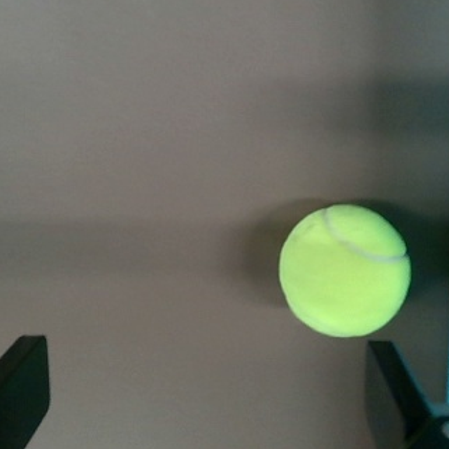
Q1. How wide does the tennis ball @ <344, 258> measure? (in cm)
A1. Probably around 6.5 centimetres.

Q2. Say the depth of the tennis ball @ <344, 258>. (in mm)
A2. 264 millimetres from the camera.

